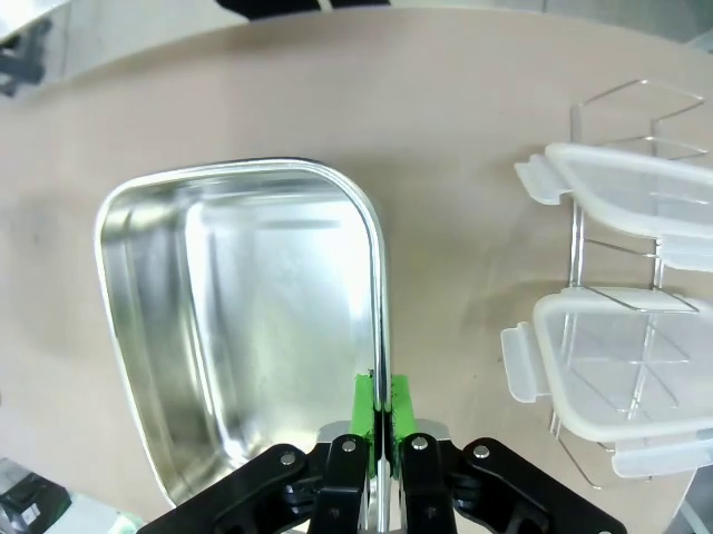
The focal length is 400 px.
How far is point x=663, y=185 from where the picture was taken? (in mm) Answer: 190
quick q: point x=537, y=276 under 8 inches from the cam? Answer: no
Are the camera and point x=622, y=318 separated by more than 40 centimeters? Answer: no
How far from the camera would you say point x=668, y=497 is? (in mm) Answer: 332
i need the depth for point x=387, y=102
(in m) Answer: 0.306
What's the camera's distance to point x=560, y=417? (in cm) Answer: 19.1
